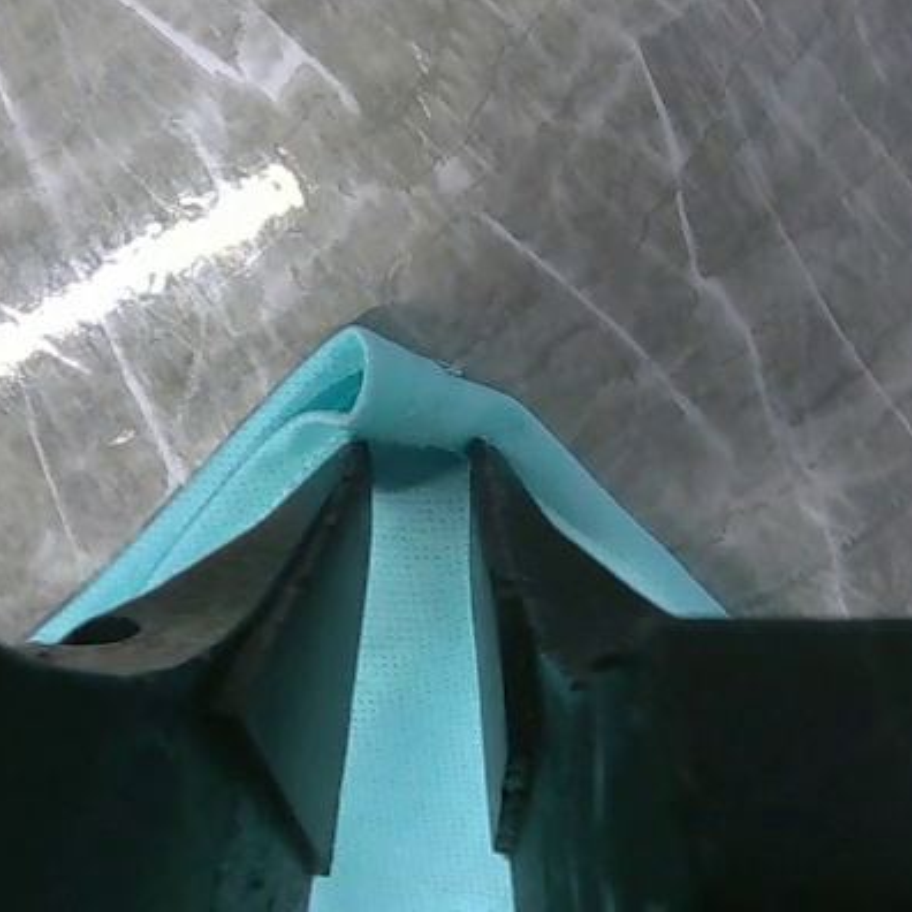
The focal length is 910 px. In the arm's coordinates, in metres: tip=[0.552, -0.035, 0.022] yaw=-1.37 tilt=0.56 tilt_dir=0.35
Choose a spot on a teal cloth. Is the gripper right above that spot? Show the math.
Teal cloth: pixel (413, 853)
Where the gripper would land: (417, 462)
Offset right in the picture ≈ -0.003 m
Offset up in the picture ≈ -0.086 m
Picture right, in the arm's axes = (cos(yaw), sin(yaw)) = (cos(-1.37), sin(-1.37)) = (0.199, -0.980)
Picture up, in the arm's axes = (-sin(yaw), cos(yaw)) = (0.980, 0.199)
Move = offset right × picture right + offset up × picture up = -0.003 × (0.199, -0.980) + (-0.086) × (0.980, 0.199) = (-0.085, -0.014) m
New position = tip + move = (0.552, -0.035) + (-0.085, -0.014) = (0.467, -0.049) m
Distance to move = √((-0.085)² + (-0.014)²) = 0.086 m
Lined up (within 0.02 m)? 0.086 ≥ 0.02, so no
